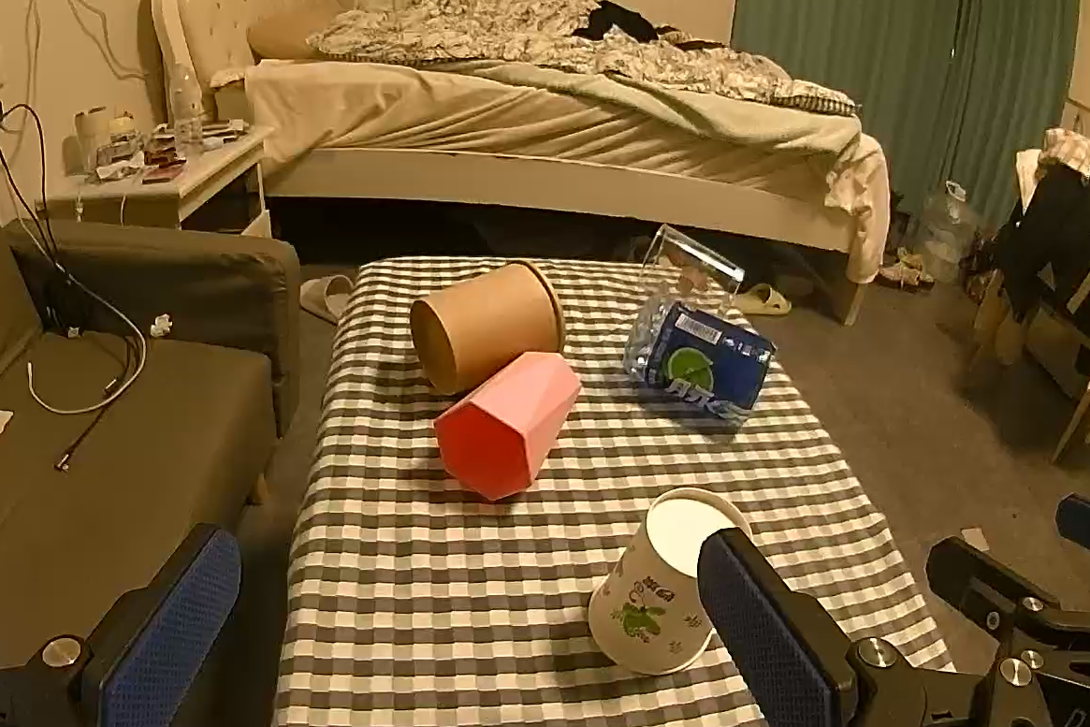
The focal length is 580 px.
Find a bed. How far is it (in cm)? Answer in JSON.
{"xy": [536, 123], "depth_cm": 135.8}
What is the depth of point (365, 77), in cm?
134.0
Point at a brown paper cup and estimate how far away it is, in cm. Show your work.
Location: (486, 324)
Edge pixels: (417, 353), (557, 301)
Size in pixels = √((557 − 417)² + (353 − 301)²) = 149 px
Physical size ≈ 11.1 cm
Distance = focal length × physical size / size in pixels = 580 × 11.1 / 149 = 43.2 cm
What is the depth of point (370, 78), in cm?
133.8
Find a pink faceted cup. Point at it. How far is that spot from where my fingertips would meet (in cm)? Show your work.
Where the fingertips would meet: at (465, 519), depth ≈ 13.1 cm
Pink faceted cup: at (508, 424), depth ≈ 31.8 cm
Forward = object depth − fingertip depth = 31.8 − 13.1 = 18.7 cm
Right of the fingertips ≈ 2.3 cm
Down from the fingertips ≈ -0.5 cm
Total distance = √(forward² + right² + down²) = √(18.7² + 2.3² + (-0.5)²) = 18.8 cm
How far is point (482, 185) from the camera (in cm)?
144.4
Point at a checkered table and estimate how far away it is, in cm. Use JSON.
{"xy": [489, 665], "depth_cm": 26.2}
